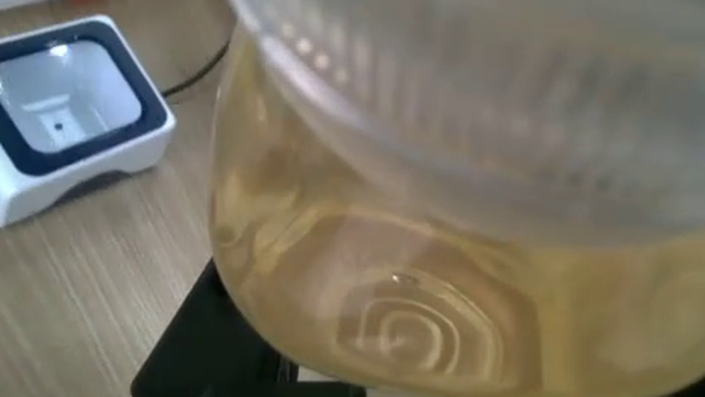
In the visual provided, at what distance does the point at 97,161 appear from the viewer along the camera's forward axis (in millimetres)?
328

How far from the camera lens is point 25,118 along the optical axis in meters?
0.316

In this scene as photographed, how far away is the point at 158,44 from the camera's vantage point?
1.456ft

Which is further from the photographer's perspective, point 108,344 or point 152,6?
point 152,6

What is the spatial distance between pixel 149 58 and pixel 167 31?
0.038 metres

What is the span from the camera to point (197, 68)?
1.501 ft

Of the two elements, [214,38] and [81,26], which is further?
[214,38]

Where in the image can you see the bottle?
(490, 262)

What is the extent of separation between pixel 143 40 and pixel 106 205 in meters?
0.154

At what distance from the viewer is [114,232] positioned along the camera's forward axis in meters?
0.378

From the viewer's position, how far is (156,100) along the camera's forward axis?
1.165 ft

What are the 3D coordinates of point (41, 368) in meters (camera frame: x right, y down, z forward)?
(-0.193, 0.106, 0.332)

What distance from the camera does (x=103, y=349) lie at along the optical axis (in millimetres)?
352

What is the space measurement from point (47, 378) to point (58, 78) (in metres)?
0.190

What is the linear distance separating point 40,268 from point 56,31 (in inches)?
6.23

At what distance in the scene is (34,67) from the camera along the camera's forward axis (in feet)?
1.069

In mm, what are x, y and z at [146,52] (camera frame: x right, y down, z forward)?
(-176, -127, 435)
